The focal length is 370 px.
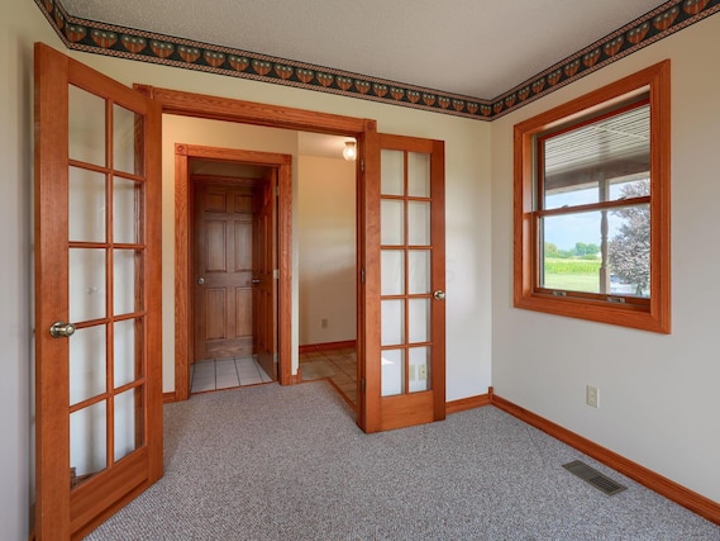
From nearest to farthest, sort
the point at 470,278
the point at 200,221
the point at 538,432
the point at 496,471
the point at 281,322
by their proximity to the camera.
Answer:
the point at 496,471 < the point at 538,432 < the point at 470,278 < the point at 281,322 < the point at 200,221

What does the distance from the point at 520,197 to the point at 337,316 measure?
10.1 feet

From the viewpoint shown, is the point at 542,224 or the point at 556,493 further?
the point at 542,224

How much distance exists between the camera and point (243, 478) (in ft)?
6.81

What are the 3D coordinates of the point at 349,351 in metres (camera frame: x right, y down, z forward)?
(-0.13, 1.08, 4.93)

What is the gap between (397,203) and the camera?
2741 millimetres

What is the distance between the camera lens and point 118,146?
188 centimetres

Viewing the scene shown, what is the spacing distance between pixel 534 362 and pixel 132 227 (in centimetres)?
273

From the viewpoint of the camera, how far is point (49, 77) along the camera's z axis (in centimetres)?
151

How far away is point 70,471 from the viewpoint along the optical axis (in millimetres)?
1608

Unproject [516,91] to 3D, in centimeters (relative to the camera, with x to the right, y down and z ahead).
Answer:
(121, -137, 278)

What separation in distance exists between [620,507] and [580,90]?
2.37 meters

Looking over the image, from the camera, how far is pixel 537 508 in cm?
176

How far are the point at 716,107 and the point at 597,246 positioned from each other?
905mm

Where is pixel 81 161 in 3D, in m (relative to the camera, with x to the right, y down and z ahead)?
(-1.25, -0.49, 1.71)

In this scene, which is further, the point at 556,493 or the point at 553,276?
the point at 553,276

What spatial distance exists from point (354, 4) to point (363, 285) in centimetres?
161

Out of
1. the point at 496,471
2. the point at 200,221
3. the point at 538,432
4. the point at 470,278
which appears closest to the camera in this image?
the point at 496,471

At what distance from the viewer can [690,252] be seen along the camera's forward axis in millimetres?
1746

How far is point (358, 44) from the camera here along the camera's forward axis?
87.6 inches

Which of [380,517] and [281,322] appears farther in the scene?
[281,322]

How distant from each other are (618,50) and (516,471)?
248 cm

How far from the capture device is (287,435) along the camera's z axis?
2.57m
